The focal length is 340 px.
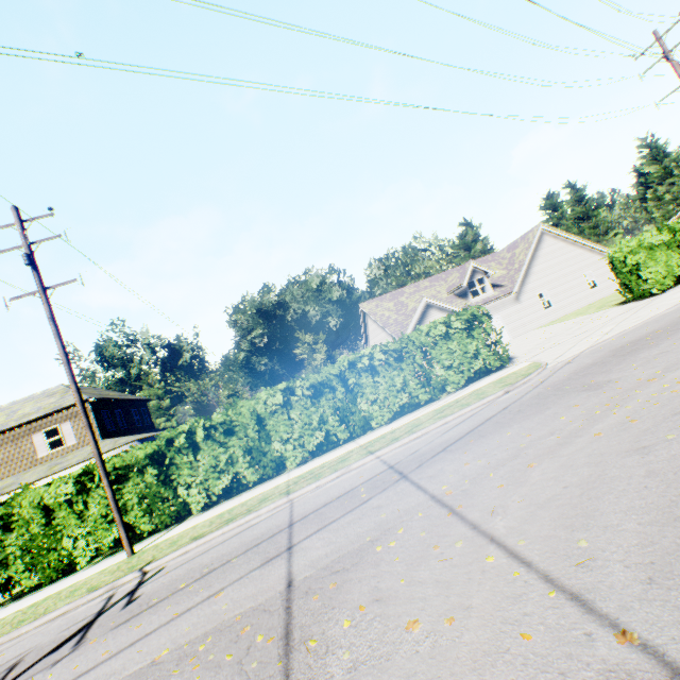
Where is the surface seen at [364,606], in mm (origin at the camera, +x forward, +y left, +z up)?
(3982, -292, -3117)

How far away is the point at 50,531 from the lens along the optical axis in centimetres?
1118

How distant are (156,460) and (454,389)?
11.9m

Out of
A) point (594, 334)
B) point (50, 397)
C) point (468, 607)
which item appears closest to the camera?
point (468, 607)

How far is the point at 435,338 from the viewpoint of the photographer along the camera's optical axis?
14938 millimetres

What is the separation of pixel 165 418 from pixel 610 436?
72695 mm

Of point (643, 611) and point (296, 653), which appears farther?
point (296, 653)

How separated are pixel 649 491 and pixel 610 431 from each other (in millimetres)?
1968

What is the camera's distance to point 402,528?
5.31m

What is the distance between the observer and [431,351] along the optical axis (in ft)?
48.2

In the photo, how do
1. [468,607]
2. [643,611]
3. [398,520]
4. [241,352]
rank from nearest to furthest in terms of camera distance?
[643,611]
[468,607]
[398,520]
[241,352]

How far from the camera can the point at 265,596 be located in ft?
16.8

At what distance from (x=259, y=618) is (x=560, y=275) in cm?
3218

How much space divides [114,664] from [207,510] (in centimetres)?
723

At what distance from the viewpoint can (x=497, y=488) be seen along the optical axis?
534 cm

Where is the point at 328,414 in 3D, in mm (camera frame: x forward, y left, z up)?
(13227, 434, -2914)

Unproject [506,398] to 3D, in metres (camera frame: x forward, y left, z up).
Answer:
(10.38, -5.07, -1.80)

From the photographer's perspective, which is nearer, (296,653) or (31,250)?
(296,653)

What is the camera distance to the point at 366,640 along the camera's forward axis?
348 centimetres

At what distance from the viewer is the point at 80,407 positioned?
10.7 metres

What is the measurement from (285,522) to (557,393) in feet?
24.6

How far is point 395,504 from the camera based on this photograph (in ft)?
20.8

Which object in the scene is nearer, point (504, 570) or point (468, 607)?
point (468, 607)
